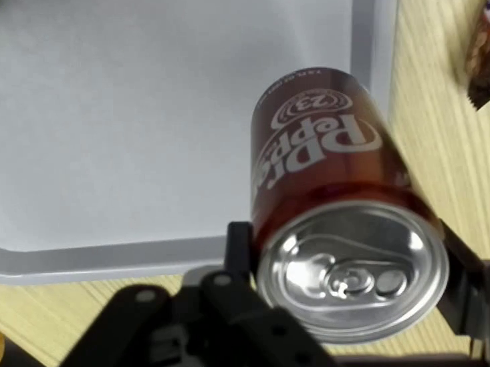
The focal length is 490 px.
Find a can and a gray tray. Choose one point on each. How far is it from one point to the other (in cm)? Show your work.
Can: pixel (352, 271), depth ~ 14.0 cm
Gray tray: pixel (58, 141), depth ~ 30.1 cm
Difference across the image ~ 15.6 cm
Depth difference = 30.1 - 14.0 = 16.1 cm
Total distance = sqrt(difference across the image**2 + depth difference**2) = sqrt(15.6**2 + 16.1**2) = 22.4 cm
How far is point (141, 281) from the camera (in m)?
0.371
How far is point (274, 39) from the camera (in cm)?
26.2
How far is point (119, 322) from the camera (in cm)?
10.5
